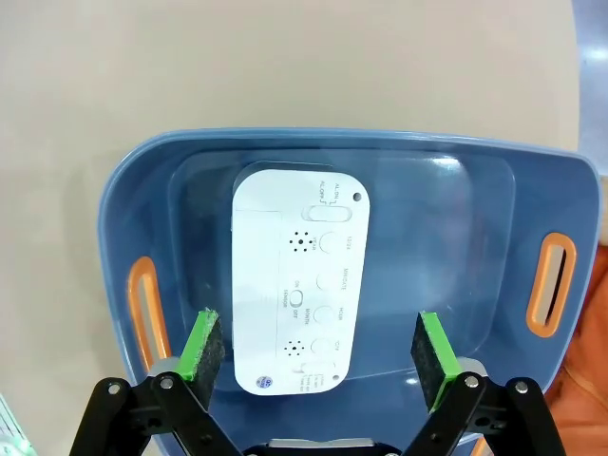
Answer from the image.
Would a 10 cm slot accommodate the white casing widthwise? yes
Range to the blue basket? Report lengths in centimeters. 24.0 cm
